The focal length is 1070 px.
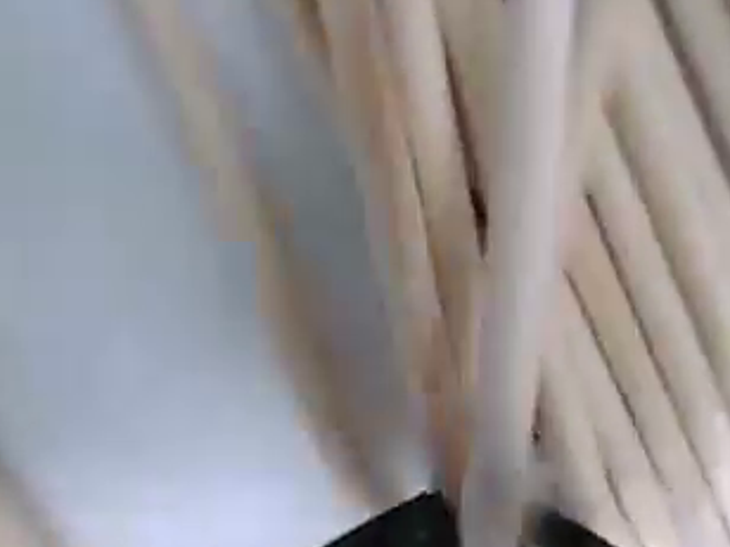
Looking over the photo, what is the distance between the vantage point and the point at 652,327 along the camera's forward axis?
13.1 centimetres

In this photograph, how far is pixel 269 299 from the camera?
0.129 m

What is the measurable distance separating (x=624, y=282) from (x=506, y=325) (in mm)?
17

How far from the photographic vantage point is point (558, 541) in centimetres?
11.8

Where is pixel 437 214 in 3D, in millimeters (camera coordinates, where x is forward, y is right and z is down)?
(122, 8, -7)

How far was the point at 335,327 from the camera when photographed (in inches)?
5.14

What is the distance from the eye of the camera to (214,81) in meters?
0.123

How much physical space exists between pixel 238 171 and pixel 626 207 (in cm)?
4.5

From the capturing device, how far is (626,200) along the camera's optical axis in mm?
125

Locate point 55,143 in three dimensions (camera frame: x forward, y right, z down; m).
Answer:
(0.124, -0.034, -0.014)

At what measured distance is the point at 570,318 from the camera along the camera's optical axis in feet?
0.421

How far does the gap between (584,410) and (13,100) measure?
0.075 metres

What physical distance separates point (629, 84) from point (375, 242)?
0.110ft

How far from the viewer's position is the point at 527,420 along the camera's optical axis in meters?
0.126

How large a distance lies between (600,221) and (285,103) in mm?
39

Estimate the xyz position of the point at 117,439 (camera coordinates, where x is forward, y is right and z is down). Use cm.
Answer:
(13.3, -3.0, 2.0)

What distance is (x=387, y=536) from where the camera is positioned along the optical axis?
0.119m
